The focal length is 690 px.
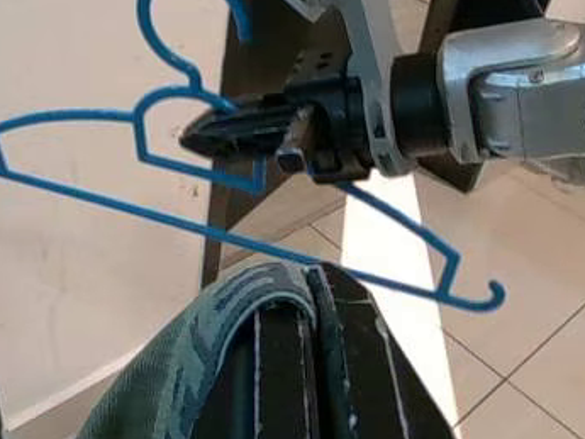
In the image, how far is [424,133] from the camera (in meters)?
0.310

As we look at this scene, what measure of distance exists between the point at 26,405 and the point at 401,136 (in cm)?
71.8

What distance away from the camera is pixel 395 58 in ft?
1.026

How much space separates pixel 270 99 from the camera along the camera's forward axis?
0.339 meters

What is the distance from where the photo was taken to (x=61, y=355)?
0.856 metres

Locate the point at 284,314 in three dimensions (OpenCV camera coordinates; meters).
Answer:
(-0.001, 0.011, 0.082)

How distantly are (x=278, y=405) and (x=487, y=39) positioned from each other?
0.259m

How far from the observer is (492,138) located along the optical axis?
304 millimetres

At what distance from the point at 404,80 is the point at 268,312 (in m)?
0.242

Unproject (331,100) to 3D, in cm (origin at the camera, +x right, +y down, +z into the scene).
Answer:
(1.8, -5.5, 32.1)

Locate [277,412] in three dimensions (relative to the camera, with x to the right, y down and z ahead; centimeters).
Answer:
(-0.2, 1.9, 7.1)

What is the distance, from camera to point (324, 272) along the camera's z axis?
9.6 cm

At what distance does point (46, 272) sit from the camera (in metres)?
0.768

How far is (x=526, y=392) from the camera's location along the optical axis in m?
1.109

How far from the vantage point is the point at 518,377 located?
3.704 ft

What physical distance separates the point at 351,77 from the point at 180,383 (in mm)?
245
